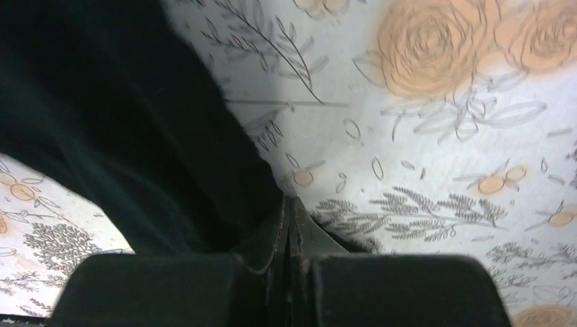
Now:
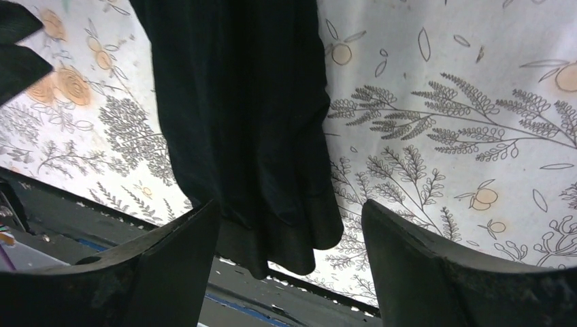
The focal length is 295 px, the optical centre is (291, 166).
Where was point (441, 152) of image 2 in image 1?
[396, 238]
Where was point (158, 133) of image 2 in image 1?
[108, 250]
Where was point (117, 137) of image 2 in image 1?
[53, 258]
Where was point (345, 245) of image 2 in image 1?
hidden
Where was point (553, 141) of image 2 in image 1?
[479, 224]
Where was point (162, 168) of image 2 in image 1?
hidden
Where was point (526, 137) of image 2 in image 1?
[460, 223]
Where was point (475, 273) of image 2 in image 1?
on the gripper
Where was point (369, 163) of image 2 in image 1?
hidden
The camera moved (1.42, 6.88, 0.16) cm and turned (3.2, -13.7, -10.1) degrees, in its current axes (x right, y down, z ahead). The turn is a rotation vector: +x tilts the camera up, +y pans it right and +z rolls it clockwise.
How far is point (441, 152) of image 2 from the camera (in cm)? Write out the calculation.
In image 1: (396, 238)
Lens distortion: small
Without the rotation = (396, 238) rotated by (-3.2, 13.7, 10.1) degrees = (468, 292)
Shift in y = 292 - 152 = 140 px
Pixels from centre = 292 - 166 = 126 px
Depth = (focal length * move down - pixels from centre * move ahead) / shift = (295 * 6.88 - 126 * 0.16) / 140 = (2029.6 - 20.16) / 140 = 2009.44 / 140 = 14.4 cm
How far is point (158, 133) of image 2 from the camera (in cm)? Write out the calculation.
In image 1: (108, 250)
Lens distortion: small
Without the rotation = (108, 250) rotated by (-3.2, 13.7, 10.1) degrees = (181, 233)
Shift in y = 233 - 133 = 100 px
Pixels from centre = 233 - 166 = 67 px
Depth = (focal length * move down - pixels from centre * move ahead) / shift = (295 * 6.88 - 67 * 0.16) / 100 = (2029.6 - 10.72) / 100 = 2018.88 / 100 = 20.2 cm
